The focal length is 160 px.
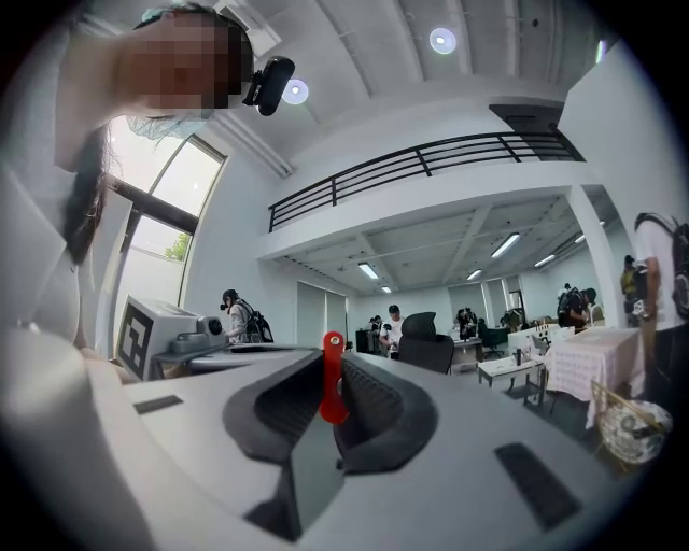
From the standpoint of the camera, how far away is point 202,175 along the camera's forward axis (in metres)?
2.155

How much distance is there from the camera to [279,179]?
11.704 ft

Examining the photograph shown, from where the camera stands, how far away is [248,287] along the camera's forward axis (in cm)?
265.6

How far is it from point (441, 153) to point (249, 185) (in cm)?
351.2

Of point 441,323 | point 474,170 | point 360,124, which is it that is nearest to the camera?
point 474,170

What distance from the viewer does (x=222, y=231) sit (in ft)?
7.576

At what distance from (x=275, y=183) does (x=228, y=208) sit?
1.515 m

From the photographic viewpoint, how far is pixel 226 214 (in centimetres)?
238.9

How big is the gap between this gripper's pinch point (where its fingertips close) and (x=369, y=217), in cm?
206.9

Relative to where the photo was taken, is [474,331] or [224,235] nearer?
[224,235]

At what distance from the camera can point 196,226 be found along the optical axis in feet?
6.630

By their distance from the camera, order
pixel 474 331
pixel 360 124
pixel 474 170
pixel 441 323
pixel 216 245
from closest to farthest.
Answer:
pixel 474 170 → pixel 216 245 → pixel 360 124 → pixel 474 331 → pixel 441 323

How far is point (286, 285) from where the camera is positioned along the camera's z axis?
352.7 cm

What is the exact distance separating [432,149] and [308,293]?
13.496 ft

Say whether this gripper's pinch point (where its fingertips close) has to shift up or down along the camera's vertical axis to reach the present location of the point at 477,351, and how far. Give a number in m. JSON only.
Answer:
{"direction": "down", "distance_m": 1.628}

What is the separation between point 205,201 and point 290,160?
217.2cm

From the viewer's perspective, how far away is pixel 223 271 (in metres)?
2.278

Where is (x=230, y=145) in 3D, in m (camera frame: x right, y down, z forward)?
(-2.185, -2.639, 2.428)

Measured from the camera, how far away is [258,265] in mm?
2920

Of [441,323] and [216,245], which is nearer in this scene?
[216,245]

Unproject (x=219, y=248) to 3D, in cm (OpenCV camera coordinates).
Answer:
(-190.4, -43.4, 225.1)

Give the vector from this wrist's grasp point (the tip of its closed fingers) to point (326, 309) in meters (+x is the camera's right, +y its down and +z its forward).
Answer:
(-0.359, 1.032, 4.963)

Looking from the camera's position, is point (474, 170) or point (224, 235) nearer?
point (474, 170)

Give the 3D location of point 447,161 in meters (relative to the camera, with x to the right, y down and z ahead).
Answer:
(1.609, -1.673, 1.850)

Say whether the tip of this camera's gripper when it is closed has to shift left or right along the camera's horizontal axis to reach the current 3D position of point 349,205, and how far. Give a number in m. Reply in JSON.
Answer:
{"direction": "right", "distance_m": 0.161}

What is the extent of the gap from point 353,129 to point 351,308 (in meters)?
5.468

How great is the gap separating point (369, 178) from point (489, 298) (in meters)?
5.620
